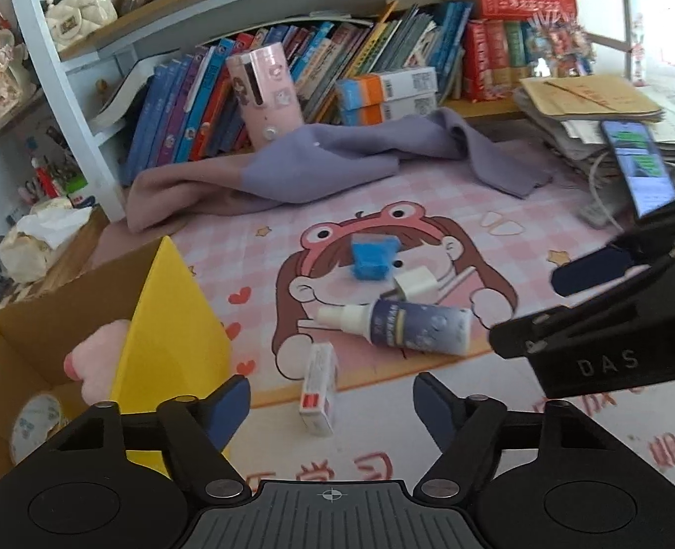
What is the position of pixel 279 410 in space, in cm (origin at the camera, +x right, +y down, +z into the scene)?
(-4.2, 9.9, 25.3)

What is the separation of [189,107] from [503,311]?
552mm

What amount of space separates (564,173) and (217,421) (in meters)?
0.50

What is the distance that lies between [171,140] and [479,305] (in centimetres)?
55.6

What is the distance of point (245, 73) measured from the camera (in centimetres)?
43.4

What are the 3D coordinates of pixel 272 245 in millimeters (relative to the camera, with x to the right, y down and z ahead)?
(-74, -33, 415)

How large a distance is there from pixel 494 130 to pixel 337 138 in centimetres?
26.5

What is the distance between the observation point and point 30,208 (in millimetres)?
649

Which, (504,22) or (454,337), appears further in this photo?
(504,22)

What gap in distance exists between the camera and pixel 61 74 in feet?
1.27

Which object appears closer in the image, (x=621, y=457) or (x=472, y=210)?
(x=621, y=457)

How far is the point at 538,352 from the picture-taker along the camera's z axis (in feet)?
0.36

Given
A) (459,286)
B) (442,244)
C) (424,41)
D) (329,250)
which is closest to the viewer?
(459,286)

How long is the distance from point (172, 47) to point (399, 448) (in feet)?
2.64

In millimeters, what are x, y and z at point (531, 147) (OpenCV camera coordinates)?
(294, -197, 483)

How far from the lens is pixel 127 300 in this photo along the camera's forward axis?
256mm

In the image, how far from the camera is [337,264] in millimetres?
366

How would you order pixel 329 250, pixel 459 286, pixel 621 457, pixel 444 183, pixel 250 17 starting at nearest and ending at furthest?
pixel 621 457, pixel 459 286, pixel 329 250, pixel 444 183, pixel 250 17

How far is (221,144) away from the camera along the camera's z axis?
0.58m

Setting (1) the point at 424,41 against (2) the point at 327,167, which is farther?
(1) the point at 424,41

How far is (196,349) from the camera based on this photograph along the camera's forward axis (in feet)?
0.78

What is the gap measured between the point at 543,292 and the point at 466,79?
447 millimetres

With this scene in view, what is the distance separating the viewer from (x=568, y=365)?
10.0 cm
